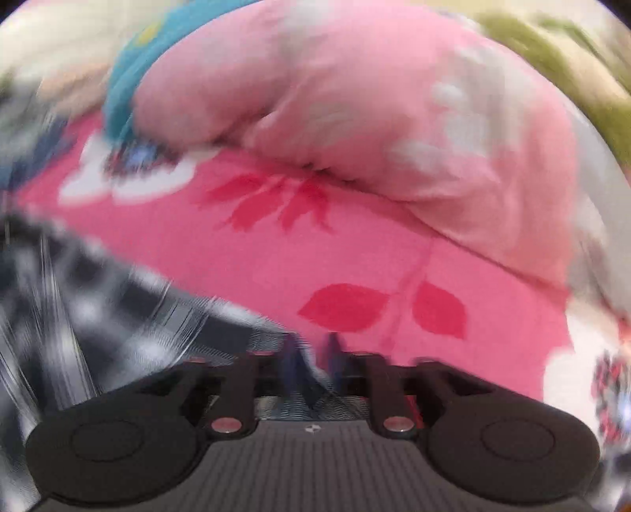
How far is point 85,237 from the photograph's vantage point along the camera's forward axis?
21.4 cm

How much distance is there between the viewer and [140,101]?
28.0cm

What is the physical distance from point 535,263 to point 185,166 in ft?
1.239

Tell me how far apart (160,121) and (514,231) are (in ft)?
1.289

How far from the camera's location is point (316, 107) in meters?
0.225

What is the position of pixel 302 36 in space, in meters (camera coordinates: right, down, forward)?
(-0.010, -0.220, 0.213)

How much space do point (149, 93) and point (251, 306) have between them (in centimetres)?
29.5

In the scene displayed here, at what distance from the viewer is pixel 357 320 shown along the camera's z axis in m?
0.185

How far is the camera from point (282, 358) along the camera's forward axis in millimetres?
99

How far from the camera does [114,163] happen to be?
316 mm

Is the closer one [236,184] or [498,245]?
[498,245]

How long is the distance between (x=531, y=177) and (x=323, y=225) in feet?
0.601

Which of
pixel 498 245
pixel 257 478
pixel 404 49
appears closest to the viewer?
pixel 257 478

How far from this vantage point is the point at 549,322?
0.190 meters

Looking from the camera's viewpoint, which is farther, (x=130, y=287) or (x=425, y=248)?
(x=425, y=248)

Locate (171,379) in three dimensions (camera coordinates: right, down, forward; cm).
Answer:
(-4.1, 3.2, 7.5)

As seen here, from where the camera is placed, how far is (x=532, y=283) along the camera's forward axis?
217 mm
